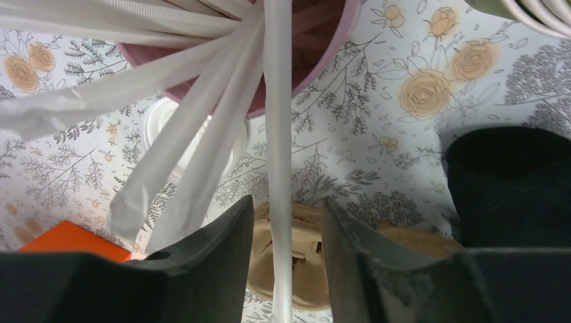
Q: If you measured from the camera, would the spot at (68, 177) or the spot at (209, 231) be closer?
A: Closer: the spot at (209, 231)
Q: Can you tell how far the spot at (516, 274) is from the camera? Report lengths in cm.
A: That's 3.2 cm.
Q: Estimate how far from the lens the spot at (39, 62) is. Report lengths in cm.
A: Around 31.6 cm.
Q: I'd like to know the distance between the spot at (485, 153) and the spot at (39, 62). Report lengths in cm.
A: Looks like 44.9 cm.
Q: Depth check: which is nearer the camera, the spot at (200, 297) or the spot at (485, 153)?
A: The spot at (200, 297) is the nearer one.
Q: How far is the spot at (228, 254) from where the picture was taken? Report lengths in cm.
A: Estimated at 8.6 cm.
